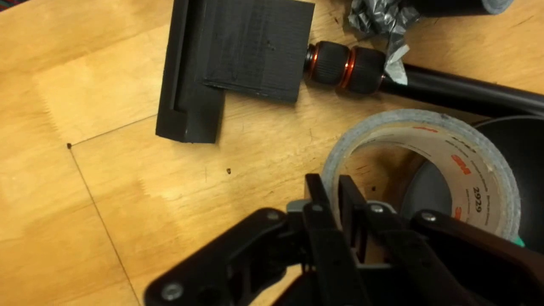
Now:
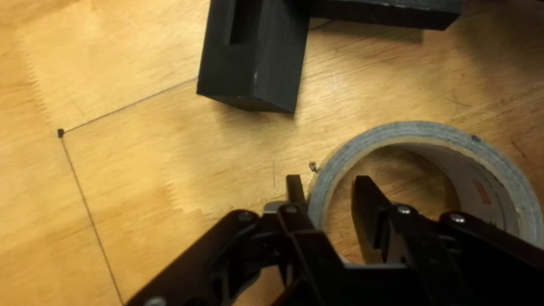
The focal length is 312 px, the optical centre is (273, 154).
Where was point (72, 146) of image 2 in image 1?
[77, 154]
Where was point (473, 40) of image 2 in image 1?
[322, 100]
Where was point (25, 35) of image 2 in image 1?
[40, 79]
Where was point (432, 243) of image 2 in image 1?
on the gripper
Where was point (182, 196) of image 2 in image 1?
[150, 187]
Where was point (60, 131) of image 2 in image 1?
[68, 144]
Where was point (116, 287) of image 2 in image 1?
[111, 240]
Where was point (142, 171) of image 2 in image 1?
[124, 171]
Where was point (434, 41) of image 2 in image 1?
[300, 99]
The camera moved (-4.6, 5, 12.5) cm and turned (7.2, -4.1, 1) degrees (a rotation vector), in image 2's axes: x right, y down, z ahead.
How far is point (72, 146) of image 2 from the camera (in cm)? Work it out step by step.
Same point in image 1: (77, 154)
Lens distortion: small
With the camera's turn undone = (77, 154) rotated by (-7.2, 4.1, -1) degrees = (106, 196)
Disparity in y = 196 − 146 = 50 px
Pixels from centre = 196 − 154 = 42 px
Depth = (focal length × move down − pixels from centre × move ahead) / disparity = (312 × 5 − 42 × 12.5) / 50 = (1560 − 525) / 50 = 1035 / 50 = 20.7 cm
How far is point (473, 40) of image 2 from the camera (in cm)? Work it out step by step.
Same point in image 1: (322, 100)
Lens distortion: small
With the camera's turn undone = (322, 100) rotated by (-7.2, 4.1, -1) degrees = (344, 138)
Disparity in x = 344 − 473 = -129 px
Pixels from centre = 344 − 273 = 71 px
Depth = (focal length × move right − pixels from centre × move ahead) / disparity = (312 × (-4.6) − 71 × 12.5) / (-129) = (-1435.2 − 887.5) / (-129) = -2322.7 / (-129) = 18.0 cm
